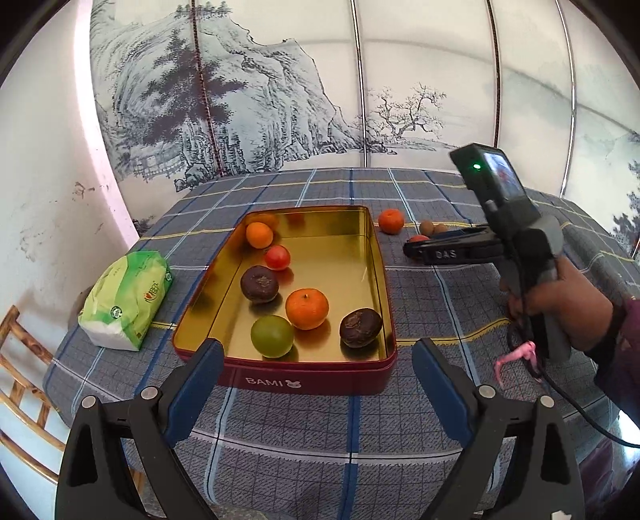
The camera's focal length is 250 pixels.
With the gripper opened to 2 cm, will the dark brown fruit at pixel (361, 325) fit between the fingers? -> no
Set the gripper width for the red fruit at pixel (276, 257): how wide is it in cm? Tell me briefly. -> It's about 3.2 cm across.
